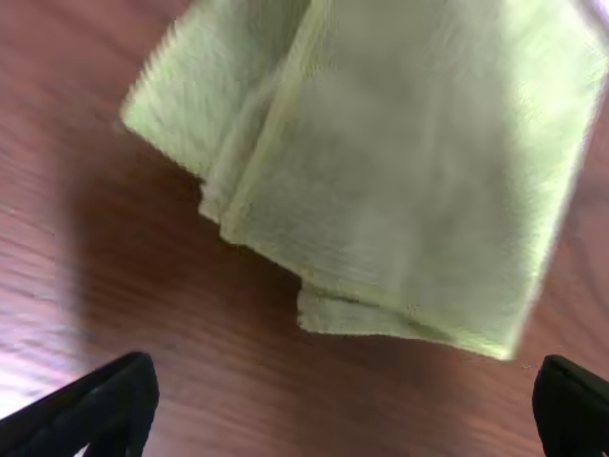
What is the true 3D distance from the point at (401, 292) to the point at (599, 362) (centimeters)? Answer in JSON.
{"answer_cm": 16.5}
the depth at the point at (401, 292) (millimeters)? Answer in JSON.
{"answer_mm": 130}
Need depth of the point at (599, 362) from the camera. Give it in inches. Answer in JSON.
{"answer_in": 8.4}
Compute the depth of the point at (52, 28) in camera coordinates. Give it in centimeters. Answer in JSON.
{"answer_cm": 12.2}
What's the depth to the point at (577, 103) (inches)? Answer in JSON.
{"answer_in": 5.8}
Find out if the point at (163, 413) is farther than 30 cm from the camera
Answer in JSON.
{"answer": false}
